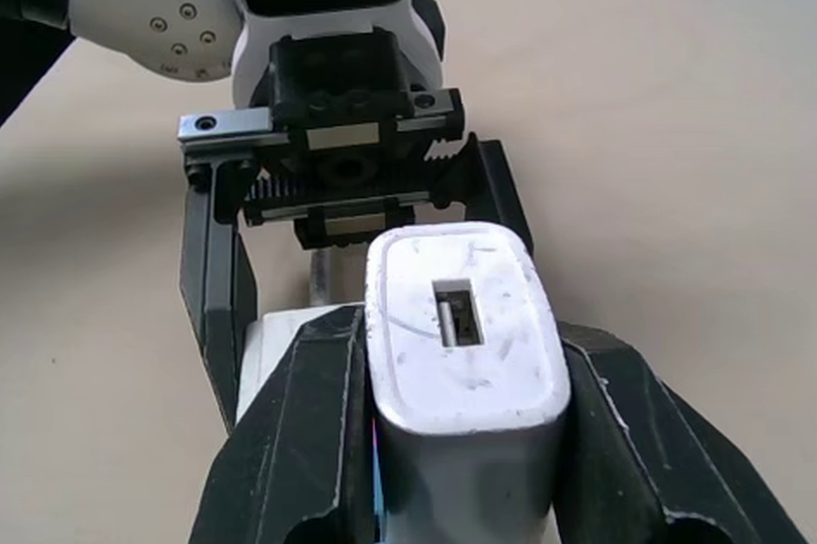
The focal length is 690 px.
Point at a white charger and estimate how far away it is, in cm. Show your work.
Position in the image: (465, 354)
Edges: (379, 431), (562, 415)
Size in the image = √((562 − 379)² + (431 − 415)²) = 184 px
True size ≈ 2.0 cm
Distance from the camera = focal length × true size / size in the image = 690 × 2.0 / 184 = 7.5 cm
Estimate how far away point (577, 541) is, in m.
0.077
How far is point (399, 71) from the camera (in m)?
0.183
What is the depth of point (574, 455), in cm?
7.8
